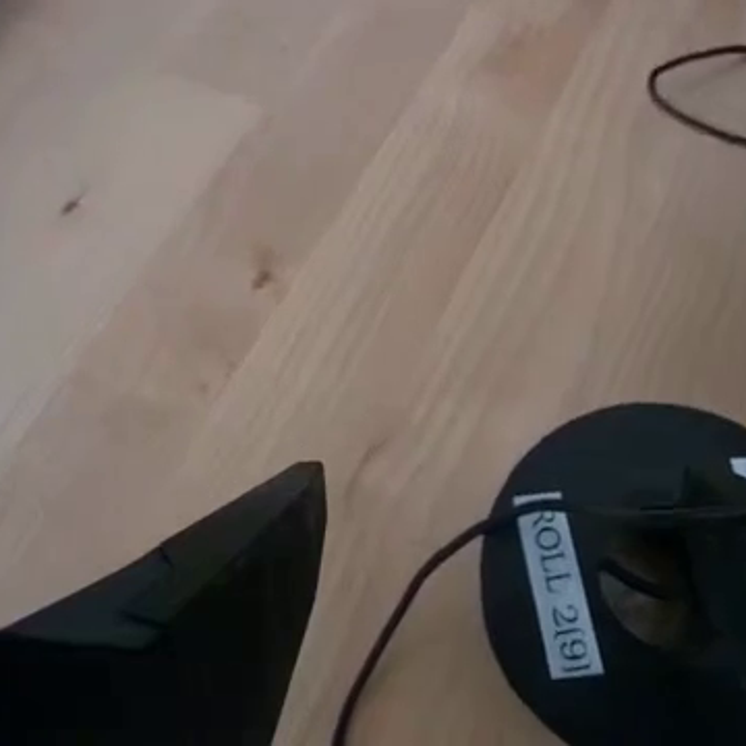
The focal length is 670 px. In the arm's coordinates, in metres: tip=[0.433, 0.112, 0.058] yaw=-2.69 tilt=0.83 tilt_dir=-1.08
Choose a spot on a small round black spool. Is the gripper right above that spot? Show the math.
Small round black spool: pixel (618, 454)
Where the gripper would land: (503, 536)
Error right in the image ≈ 0.024 m
Error up in the image ≈ 0.015 m
Image right, in the arm's axes = (cos(yaw), sin(yaw)) = (cos(-2.69), sin(-2.69)) = (-0.900, -0.436)
Image up, in the arm's axes = (-sin(yaw), cos(yaw)) = (0.436, -0.900)
Move = error right · image right + error up · image up = 0.024 · (-0.900, -0.436) + 0.015 · (0.436, -0.900) = (-0.015, -0.024) m
New position = tip + move = (0.433, 0.112) + (-0.015, -0.024) = (0.418, 0.088) m
Length of the move = √((-0.015)² + (-0.024)²) = 0.028 m
Lined up (within 0.02 m)? 0.028 ≥ 0.02, so no
